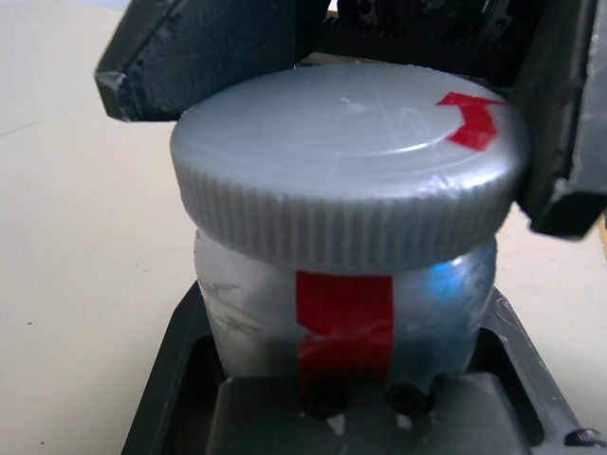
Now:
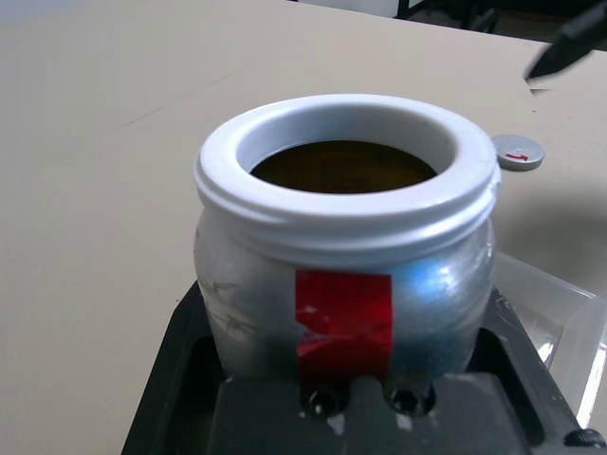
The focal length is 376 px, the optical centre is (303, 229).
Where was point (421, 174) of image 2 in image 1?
moved
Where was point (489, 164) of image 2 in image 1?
moved
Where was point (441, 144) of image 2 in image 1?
moved
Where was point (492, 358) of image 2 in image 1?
on the gripper
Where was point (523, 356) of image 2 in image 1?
on the gripper
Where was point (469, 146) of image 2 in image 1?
moved
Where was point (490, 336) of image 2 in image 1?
on the gripper
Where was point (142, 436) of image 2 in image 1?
on the gripper
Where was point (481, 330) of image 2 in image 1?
on the gripper
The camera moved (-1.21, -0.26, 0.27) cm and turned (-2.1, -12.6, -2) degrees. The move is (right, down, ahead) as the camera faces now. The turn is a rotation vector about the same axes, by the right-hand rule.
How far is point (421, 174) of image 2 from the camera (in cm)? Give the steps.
Same point in image 1: it moved, so can't triangulate
Depth by eye ≈ 8.5 cm
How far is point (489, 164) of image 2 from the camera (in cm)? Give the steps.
Same point in image 1: it moved, so can't triangulate
Depth by eye ≈ 6.5 cm
